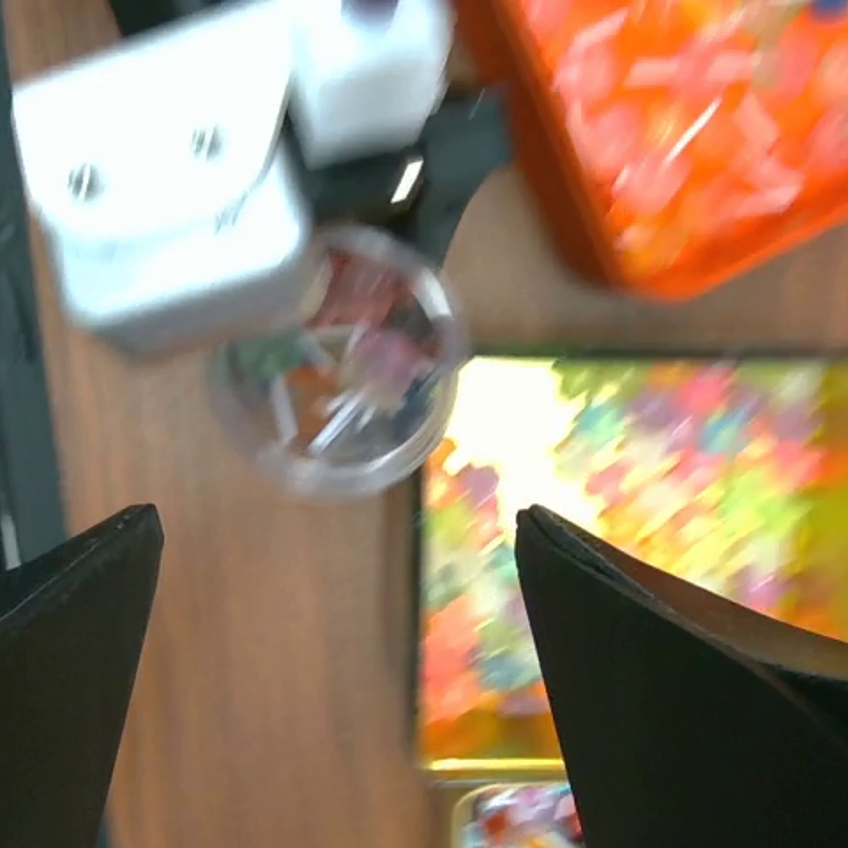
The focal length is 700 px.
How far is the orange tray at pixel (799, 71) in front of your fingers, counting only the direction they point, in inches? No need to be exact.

Around 8 inches forward.

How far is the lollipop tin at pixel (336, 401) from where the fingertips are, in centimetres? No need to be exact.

About 7 centimetres straight-line.

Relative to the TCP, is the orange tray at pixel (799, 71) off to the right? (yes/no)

yes

